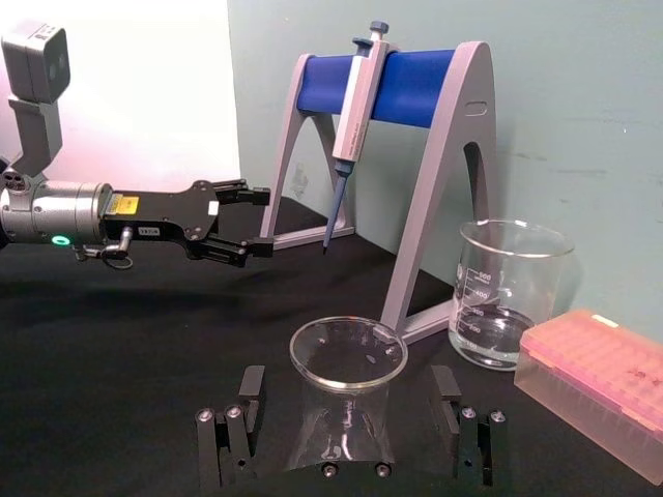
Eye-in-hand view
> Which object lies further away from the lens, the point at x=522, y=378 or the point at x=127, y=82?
The point at x=127, y=82.
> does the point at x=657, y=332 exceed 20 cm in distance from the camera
Yes.
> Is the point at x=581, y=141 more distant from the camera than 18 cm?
Yes.
